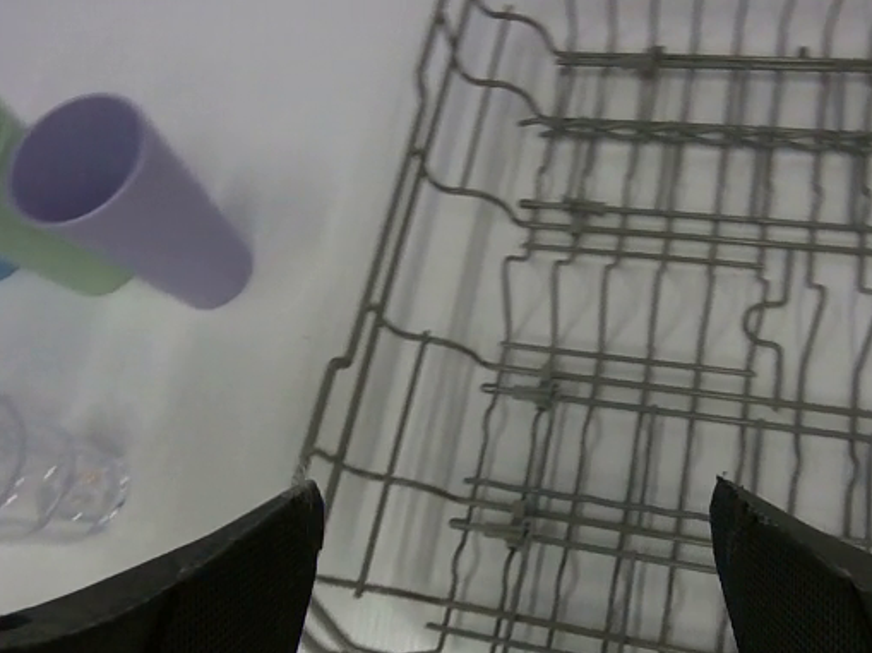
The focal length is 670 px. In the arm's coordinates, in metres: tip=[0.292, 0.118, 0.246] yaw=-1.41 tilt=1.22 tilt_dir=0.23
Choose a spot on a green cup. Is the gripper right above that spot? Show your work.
Green cup: at (4, 235)
Going straight down, the gripper lands at: (591, 586)
Offset right in the image ≈ -0.340 m
Offset up in the image ≈ 0.203 m
Image right, in the arm's axes = (cos(yaw), sin(yaw)) = (cos(-1.41), sin(-1.41)) = (0.160, -0.987)
Image up, in the arm's axes = (-sin(yaw), cos(yaw)) = (0.987, 0.160)
Move = offset right · image right + offset up · image up = -0.340 · (0.160, -0.987) + 0.203 · (0.987, 0.160) = (0.146, 0.368) m
Target = tip + move = (0.292, 0.118) + (0.146, 0.368) = (0.438, 0.486) m
Distance to move = √(0.146² + 0.368²) = 0.396 m
Lined up (within 0.02 m)? 0.396 ≥ 0.02, so no
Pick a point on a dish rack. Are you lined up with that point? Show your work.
Dish rack: at (689, 223)
Going straight down, the gripper lands at: (591, 586)
Offset right in the image ≈ 0.071 m
Offset up in the image ≈ 0.220 m
Image right, in the arm's axes = (cos(yaw), sin(yaw)) = (cos(-1.41), sin(-1.41)) = (0.160, -0.987)
Image up, in the arm's axes = (-sin(yaw), cos(yaw)) = (0.987, 0.160)
Move = offset right · image right + offset up · image up = 0.071 · (0.160, -0.987) + 0.220 · (0.987, 0.160) = (0.229, -0.035) m
Target = tip + move = (0.292, 0.118) + (0.229, -0.035) = (0.521, 0.083) m
Distance to move = √(0.229² + (-0.035)²) = 0.232 m
Lined up (within 0.02 m)? 0.232 ≥ 0.02, so no
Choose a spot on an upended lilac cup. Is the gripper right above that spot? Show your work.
Upended lilac cup: at (96, 179)
Going straight down, the gripper lands at: (591, 586)
Offset right in the image ≈ -0.287 m
Offset up in the image ≈ 0.240 m
Image right, in the arm's axes = (cos(yaw), sin(yaw)) = (cos(-1.41), sin(-1.41)) = (0.160, -0.987)
Image up, in the arm's axes = (-sin(yaw), cos(yaw)) = (0.987, 0.160)
Move = offset right · image right + offset up · image up = -0.287 · (0.160, -0.987) + 0.240 · (0.987, 0.160) = (0.191, 0.322) m
Target = tip + move = (0.292, 0.118) + (0.191, 0.322) = (0.483, 0.440) m
Distance to move = √(0.191² + 0.322²) = 0.374 m
Lined up (within 0.02 m)? 0.374 ≥ 0.02, so no
